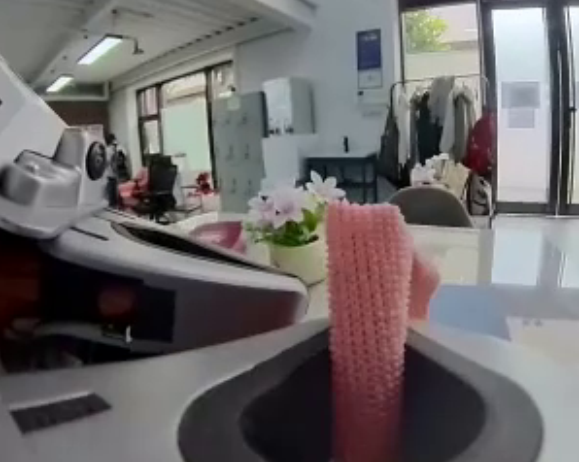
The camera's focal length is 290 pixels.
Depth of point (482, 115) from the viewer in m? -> 2.30
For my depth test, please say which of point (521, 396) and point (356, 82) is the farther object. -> point (356, 82)
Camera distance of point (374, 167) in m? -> 3.13
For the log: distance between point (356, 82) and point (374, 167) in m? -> 1.05
